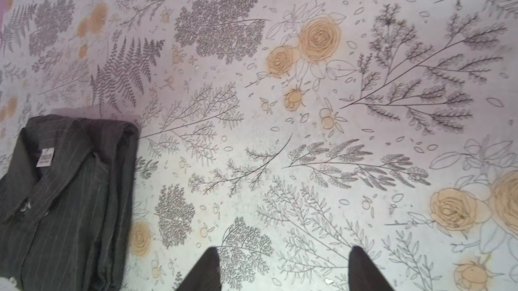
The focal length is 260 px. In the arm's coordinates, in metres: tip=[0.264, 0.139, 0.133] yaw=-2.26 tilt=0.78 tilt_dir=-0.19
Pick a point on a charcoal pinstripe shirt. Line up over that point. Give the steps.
Charcoal pinstripe shirt: pixel (47, 229)
Going straight down, the gripper lands at: (347, 214)
Gap right in the image ≈ -0.353 m
Gap up in the image ≈ -0.031 m
Image right, in the arm's axes = (cos(yaw), sin(yaw)) = (cos(-2.26), sin(-2.26)) = (-0.636, -0.772)
Image up, in the arm's axes = (-sin(yaw), cos(yaw)) = (0.772, -0.636)
Move = gap right · image right + gap up · image up = -0.353 · (-0.636, -0.772) + (-0.031) · (0.772, -0.636) = (0.201, 0.292) m
Goal = tip + move = (0.264, 0.139) + (0.201, 0.292) = (0.465, 0.431) m
Length of the move = √(0.201² + 0.292²) = 0.354 m
Lined up before the move (within 0.02 m)? 0.354 ≥ 0.02, so no
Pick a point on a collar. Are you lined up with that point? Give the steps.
Collar: pixel (34, 186)
Going straight down, the gripper lands at: (347, 214)
Gap right in the image ≈ -0.382 m
Gap up in the image ≈ 0.017 m
Image right, in the arm's axes = (cos(yaw), sin(yaw)) = (cos(-2.26), sin(-2.26)) = (-0.636, -0.772)
Image up, in the arm's axes = (-sin(yaw), cos(yaw)) = (0.772, -0.636)
Move = gap right · image right + gap up · image up = -0.382 · (-0.636, -0.772) + 0.017 · (0.772, -0.636) = (0.256, 0.284) m
Goal = tip + move = (0.264, 0.139) + (0.256, 0.284) = (0.520, 0.423) m
Length of the move = √(0.256² + 0.284²) = 0.382 m
Lined up (within 0.02 m)? 0.382 ≥ 0.02, so no
